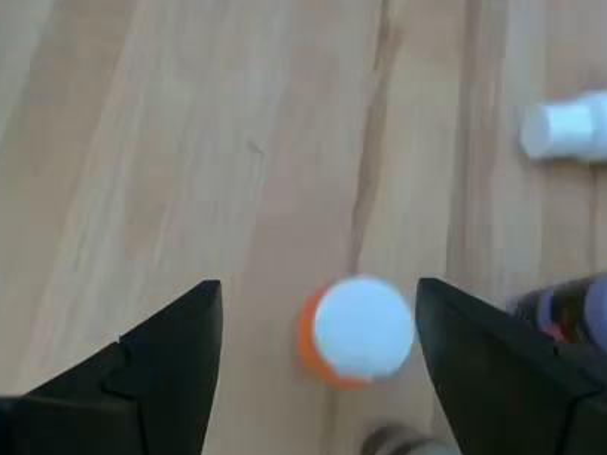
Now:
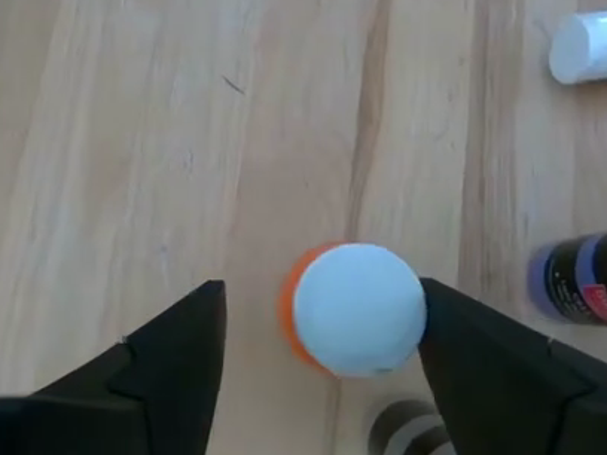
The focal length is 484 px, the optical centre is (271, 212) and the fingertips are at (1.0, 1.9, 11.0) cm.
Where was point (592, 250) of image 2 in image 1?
[550, 296]
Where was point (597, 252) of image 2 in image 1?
[553, 297]
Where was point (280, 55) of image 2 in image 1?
[295, 125]
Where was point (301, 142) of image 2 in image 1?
[310, 196]
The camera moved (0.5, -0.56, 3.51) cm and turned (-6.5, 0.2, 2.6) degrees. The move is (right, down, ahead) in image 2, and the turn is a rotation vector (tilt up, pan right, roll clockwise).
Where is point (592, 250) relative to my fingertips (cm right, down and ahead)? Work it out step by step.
In image 1: (550, 296)
Lens distortion: small
Corrected for the turn = (550, 296) rotated by (6.5, -0.2, -2.6) degrees = (547, 228)
Shift in x = 547 - 592 = -45 px
Pixels from centre = 547 - 271 = 276 px
Depth = (focal length × move right - pixels from centre × move ahead) / shift = (484 × 0.5 - 276 × 3.51) / (-45) = (242 - 968.76) / (-45) = -726.76 / (-45) = 16.2 cm
Right of the camera ≈ 10.9 cm
Down from the camera ≈ 1.3 cm
Offset = (right, down, depth) - fingertips = (10.9, 1.3, 16.2) - (1.0, 1.9, 11.0) = (9.9, -0.6, 5.2) cm
Between the fingers? no
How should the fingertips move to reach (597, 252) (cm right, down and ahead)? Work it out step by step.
In image 1: (553, 297)
Lens distortion: small
Corrected for the turn = (553, 297) rotated by (6.5, -0.2, -2.6) degrees = (550, 229)
Shift in x = 550 - 597 = -47 px
Pixels from centre = 550 - 271 = 279 px
Depth = (focal length × move right - pixels from centre × move ahead) / shift = (484 × 0.5 - 279 × 3.51) / (-47) = (242 - 979.29) / (-47) = -737.29 / (-47) = 15.7 cm
Right of the camera = (x - centre x) × depth / focal length = (597 - 271) × 15.7 / 484 = 10.6 cm
Down from the camera = (y - centre y) × depth / focal length = (252 - 212) × 15.7 / 484 = 1.3 cm
Offset = (right, down, depth) - fingertips = (10.6, 1.3, 15.7) - (1.0, 1.9, 11.0) = (9.6, -0.6, 4.7) cm
Between the fingers? no
